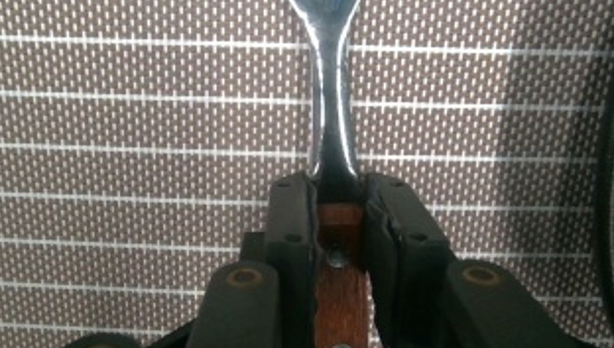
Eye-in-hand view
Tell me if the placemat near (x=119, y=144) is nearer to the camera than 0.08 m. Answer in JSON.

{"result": false}

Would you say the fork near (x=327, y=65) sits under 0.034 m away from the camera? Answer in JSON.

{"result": false}

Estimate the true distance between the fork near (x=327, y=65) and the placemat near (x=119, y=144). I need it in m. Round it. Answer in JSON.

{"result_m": 0.06}

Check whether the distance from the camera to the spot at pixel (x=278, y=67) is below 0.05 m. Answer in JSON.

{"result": false}

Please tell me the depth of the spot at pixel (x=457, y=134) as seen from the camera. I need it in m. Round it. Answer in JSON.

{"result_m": 0.10}

